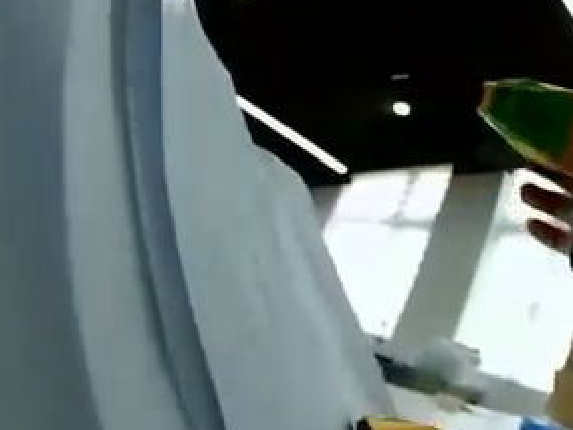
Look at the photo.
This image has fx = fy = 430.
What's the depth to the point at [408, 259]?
about 3.77m
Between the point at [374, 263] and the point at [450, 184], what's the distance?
about 1.08m
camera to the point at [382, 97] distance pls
about 3.65m
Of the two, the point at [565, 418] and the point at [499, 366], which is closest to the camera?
the point at [565, 418]
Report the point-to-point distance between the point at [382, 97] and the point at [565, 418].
about 3.04m
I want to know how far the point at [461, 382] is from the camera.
about 2.42m
